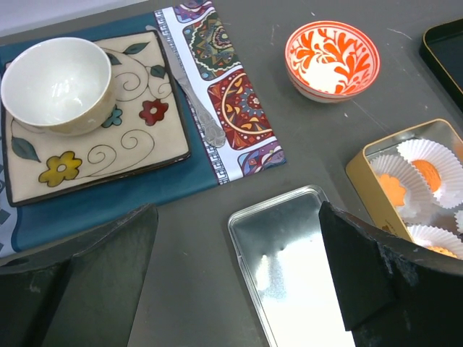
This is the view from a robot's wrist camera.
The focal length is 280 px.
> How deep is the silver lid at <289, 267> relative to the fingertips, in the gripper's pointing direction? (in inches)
1.5 in
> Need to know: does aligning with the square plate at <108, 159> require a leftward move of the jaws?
Yes
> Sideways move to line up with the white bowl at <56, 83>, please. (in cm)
Left: 22.2 cm
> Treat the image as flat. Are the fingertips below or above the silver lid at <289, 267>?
Above
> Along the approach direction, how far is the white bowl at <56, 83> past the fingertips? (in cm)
22.1 cm
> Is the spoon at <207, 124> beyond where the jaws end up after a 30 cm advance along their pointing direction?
No
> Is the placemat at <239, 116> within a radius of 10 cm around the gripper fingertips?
No
